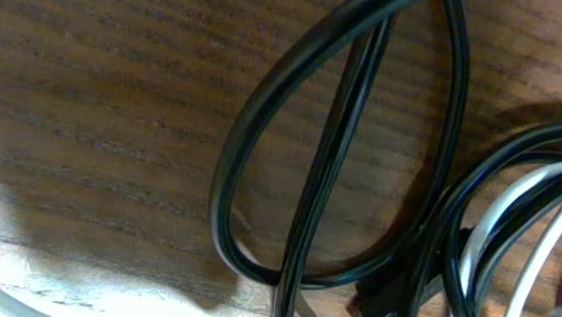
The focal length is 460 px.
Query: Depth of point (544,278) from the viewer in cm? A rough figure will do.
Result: 12 centimeters
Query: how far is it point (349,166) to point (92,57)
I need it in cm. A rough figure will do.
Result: 6 centimeters
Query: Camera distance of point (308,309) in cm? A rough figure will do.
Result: 11 centimeters
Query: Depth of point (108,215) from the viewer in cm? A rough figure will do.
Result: 9 centimeters
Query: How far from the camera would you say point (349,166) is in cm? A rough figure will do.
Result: 10 centimeters
